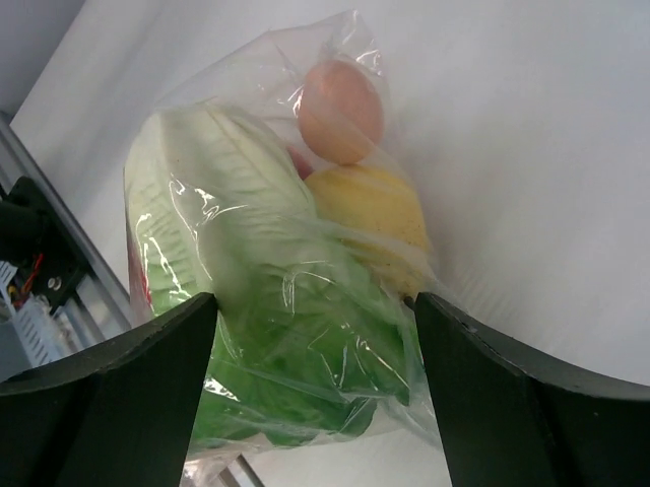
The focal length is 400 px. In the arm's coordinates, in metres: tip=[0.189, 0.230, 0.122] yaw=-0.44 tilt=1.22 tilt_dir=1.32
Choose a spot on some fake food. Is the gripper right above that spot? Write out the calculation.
Fake food: pixel (264, 254)
Where the gripper would land: (314, 300)
Offset right in the image: about -0.013 m
Offset up in the image: about 0.015 m
Image right, in the arm's axes = (cos(yaw), sin(yaw)) = (cos(-0.44), sin(-0.44)) = (0.905, -0.426)
Image up, in the arm's axes = (-sin(yaw), cos(yaw)) = (0.426, 0.905)
Move = offset right * image right + offset up * image up = -0.013 * (0.905, -0.426) + 0.015 * (0.426, 0.905) = (-0.005, 0.019) m
Goal = tip + move = (0.189, 0.230) + (-0.005, 0.019) = (0.184, 0.249) m
Length of the move = sqrt((-0.005)^2 + 0.019^2) = 0.01965 m
Lined up (within 0.02 m)? 0.01965 < 0.02, so yes
